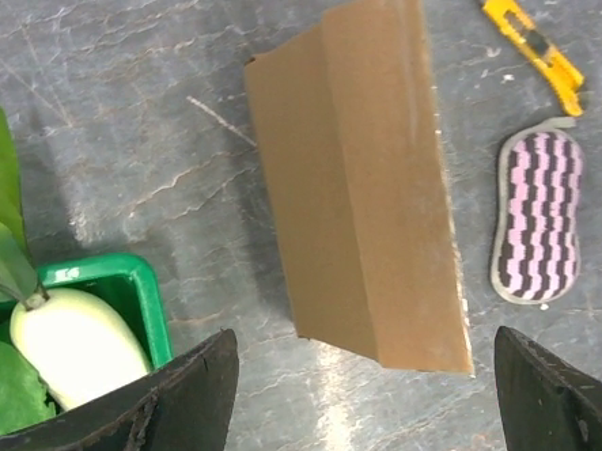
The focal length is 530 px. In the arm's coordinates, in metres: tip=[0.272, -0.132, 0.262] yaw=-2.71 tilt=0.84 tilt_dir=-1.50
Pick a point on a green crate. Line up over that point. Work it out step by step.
Green crate: at (124, 279)
Going straight down, the gripper lands at: (240, 269)
Error right in the picture ≈ -0.074 m
Error up in the picture ≈ 0.002 m
Picture right, in the arm's axes = (cos(yaw), sin(yaw)) = (cos(-2.71), sin(-2.71)) = (-0.908, -0.418)
Picture up, in the arm's axes = (-sin(yaw), cos(yaw)) = (0.418, -0.908)
Move = error right × picture right + error up × picture up = -0.074 × (-0.908, -0.418) + 0.002 × (0.418, -0.908) = (0.068, 0.029) m
Goal = tip + move = (0.272, -0.132) + (0.068, 0.029) = (0.340, -0.103) m
Length of the move = √(0.068² + 0.029²) = 0.074 m
Lined up already (within 0.02 m)? 0.074 ≥ 0.02, so no
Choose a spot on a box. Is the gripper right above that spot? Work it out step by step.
Box: at (341, 95)
Going straight down, the gripper lands at: (240, 269)
Error right in the picture ≈ 0.029 m
Error up in the picture ≈ 0.092 m
Picture right, in the arm's axes = (cos(yaw), sin(yaw)) = (cos(-2.71), sin(-2.71)) = (-0.908, -0.418)
Picture up, in the arm's axes = (-sin(yaw), cos(yaw)) = (0.418, -0.908)
Move = error right × picture right + error up × picture up = 0.029 × (-0.908, -0.418) + 0.092 × (0.418, -0.908) = (0.012, -0.096) m
Goal = tip + move = (0.272, -0.132) + (0.012, -0.096) = (0.284, -0.228) m
Length of the move = √(0.012² + (-0.096)²) = 0.097 m
Lined up (within 0.02 m)? 0.097 ≥ 0.02, so no
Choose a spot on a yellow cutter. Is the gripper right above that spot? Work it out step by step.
Yellow cutter: at (517, 26)
Going straight down, the gripper lands at: (240, 269)
Error right in the picture ≈ 0.221 m
Error up in the picture ≈ 0.191 m
Picture right, in the arm's axes = (cos(yaw), sin(yaw)) = (cos(-2.71), sin(-2.71)) = (-0.908, -0.418)
Picture up, in the arm's axes = (-sin(yaw), cos(yaw)) = (0.418, -0.908)
Move = error right × picture right + error up × picture up = 0.221 × (-0.908, -0.418) + 0.191 × (0.418, -0.908) = (-0.121, -0.266) m
Goal = tip + move = (0.272, -0.132) + (-0.121, -0.266) = (0.151, -0.398) m
Length of the move = √((-0.121)² + (-0.266)²) = 0.292 m
Lined up (within 0.02 m)? 0.292 ≥ 0.02, so no
